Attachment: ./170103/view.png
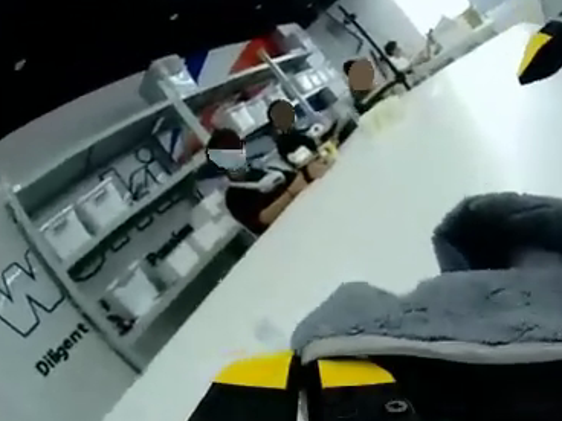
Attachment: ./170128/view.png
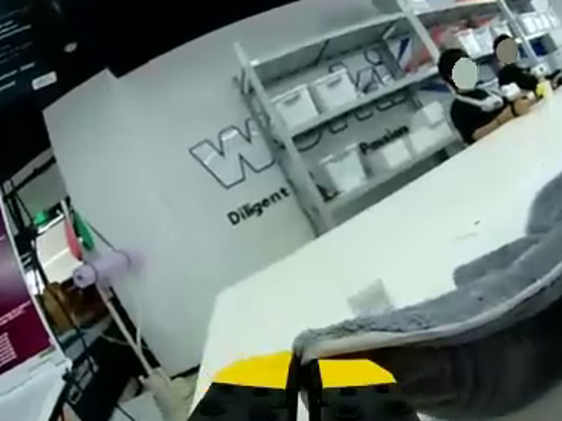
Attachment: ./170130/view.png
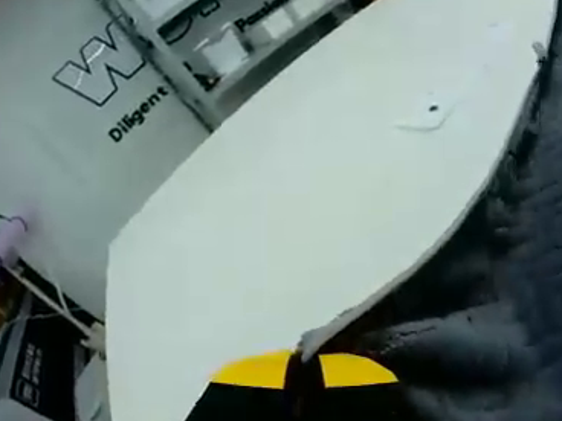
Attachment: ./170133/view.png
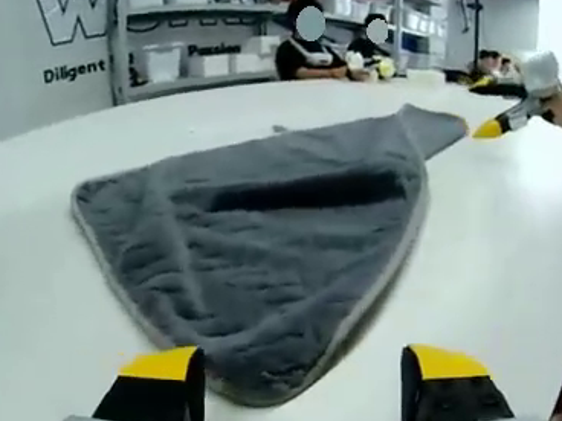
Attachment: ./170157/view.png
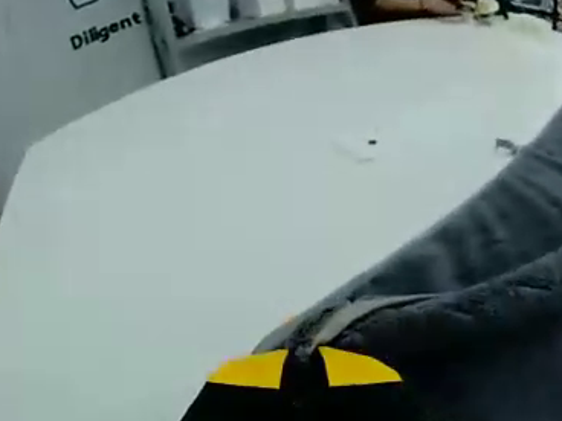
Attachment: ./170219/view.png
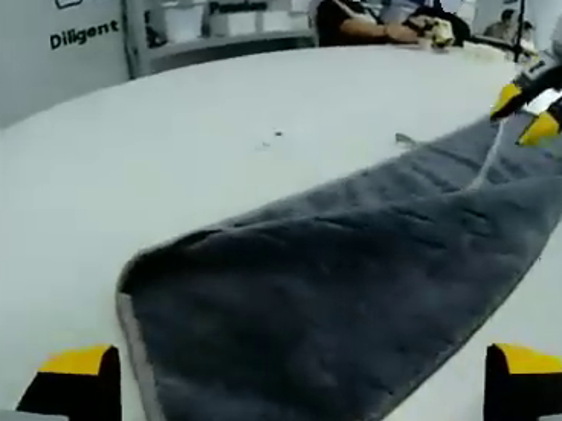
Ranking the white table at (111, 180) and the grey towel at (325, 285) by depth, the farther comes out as the white table.
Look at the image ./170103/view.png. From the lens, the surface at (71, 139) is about 2.39 m away.
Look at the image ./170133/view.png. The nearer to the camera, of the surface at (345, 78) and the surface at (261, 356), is the surface at (261, 356).
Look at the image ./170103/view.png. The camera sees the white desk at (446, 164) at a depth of 0.51 m.
